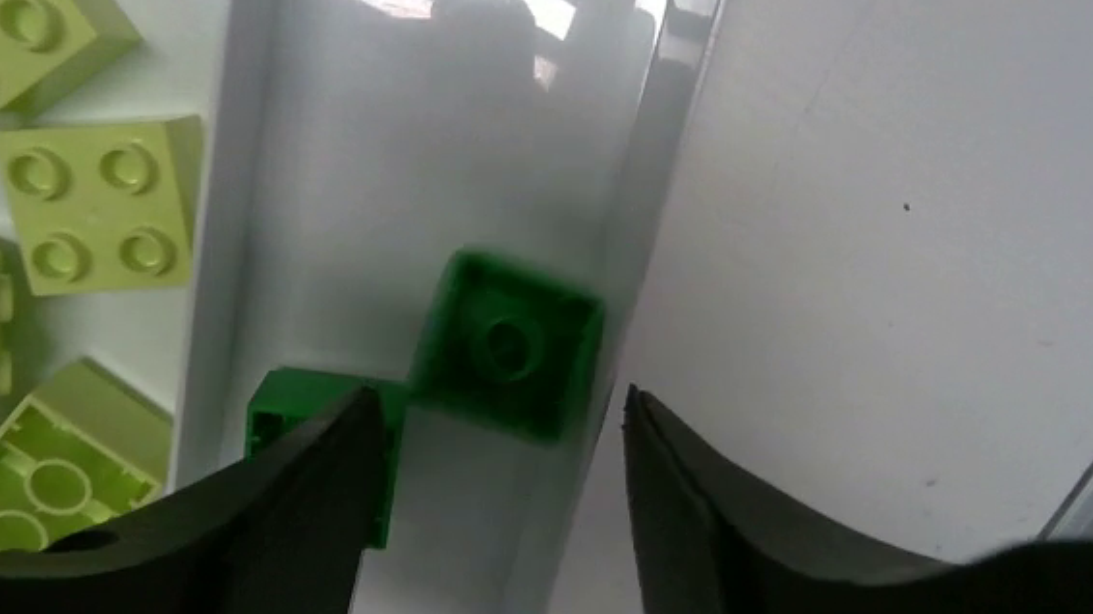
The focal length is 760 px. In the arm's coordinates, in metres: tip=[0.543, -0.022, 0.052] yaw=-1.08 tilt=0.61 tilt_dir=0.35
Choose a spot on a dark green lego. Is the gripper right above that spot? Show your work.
Dark green lego: at (514, 333)
Where the gripper would land: (499, 388)
Error right in the image ≈ 0.004 m
Error up in the image ≈ 0.012 m
Image right, in the arm's axes = (cos(yaw), sin(yaw)) = (cos(-1.08), sin(-1.08)) = (0.471, -0.882)
Image up, in the arm's axes = (-sin(yaw), cos(yaw)) = (0.882, 0.471)
Move = error right * image right + error up * image up = 0.004 * (0.471, -0.882) + 0.012 * (0.882, 0.471) = (0.012, 0.002) m
New position = tip + move = (0.543, -0.022) + (0.012, 0.002) = (0.555, -0.020) m
Length of the move = sqrt(0.012^2 + 0.002^2) = 0.012 m
Lined up (within 0.02 m)? 0.012 < 0.02, so yes
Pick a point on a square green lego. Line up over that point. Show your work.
Square green lego: at (101, 194)
Where the gripper would land: (499, 388)
Error right in the image ≈ -0.074 m
Error up in the image ≈ 0.040 m
Image right, in the arm's axes = (cos(yaw), sin(yaw)) = (cos(-1.08), sin(-1.08)) = (0.471, -0.882)
Image up, in the arm's axes = (-sin(yaw), cos(yaw)) = (0.882, 0.471)
Move = error right * image right + error up * image up = -0.074 * (0.471, -0.882) + 0.040 * (0.882, 0.471) = (0.000, 0.084) m
New position = tip + move = (0.543, -0.022) + (0.000, 0.084) = (0.543, 0.062) m
Length of the move = sqrt(0.000^2 + 0.084^2) = 0.084 m
Lined up already (within 0.02 m)? 0.084 >= 0.02, so no
